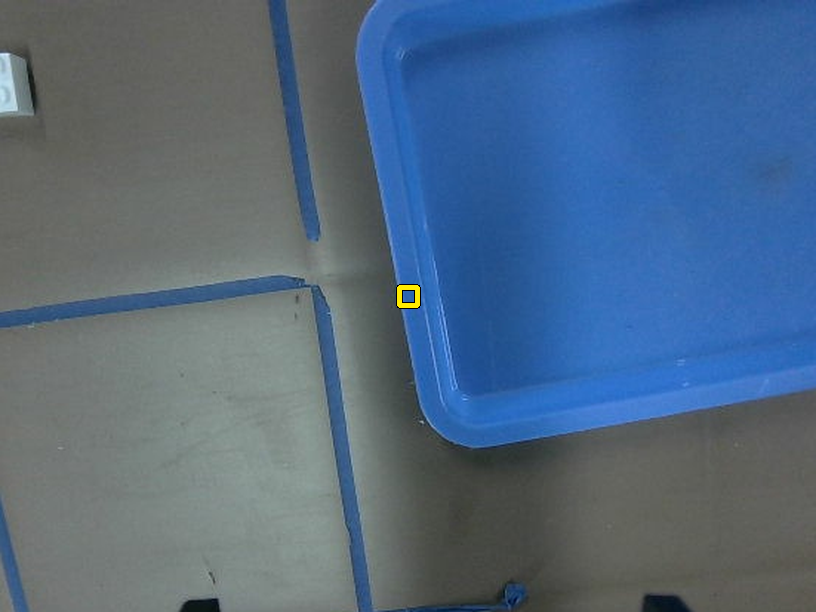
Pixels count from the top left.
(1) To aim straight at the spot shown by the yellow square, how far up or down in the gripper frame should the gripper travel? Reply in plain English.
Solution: Looking through the wrist camera, the vertical separation between the gripper's forward line and the spot shown by the yellow square is 6.7 cm up.
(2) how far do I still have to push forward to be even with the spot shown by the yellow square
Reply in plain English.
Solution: The remaining forward travel before the fingers are even with the spot shown by the yellow square is 24.7 cm.
